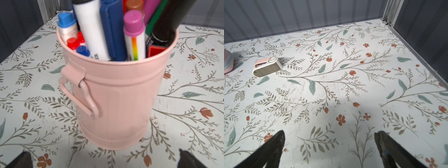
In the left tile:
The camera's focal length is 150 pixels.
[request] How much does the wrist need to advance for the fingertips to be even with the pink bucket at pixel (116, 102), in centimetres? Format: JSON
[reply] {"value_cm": 2.5}
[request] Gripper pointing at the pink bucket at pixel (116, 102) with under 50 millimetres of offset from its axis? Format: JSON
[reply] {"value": true}
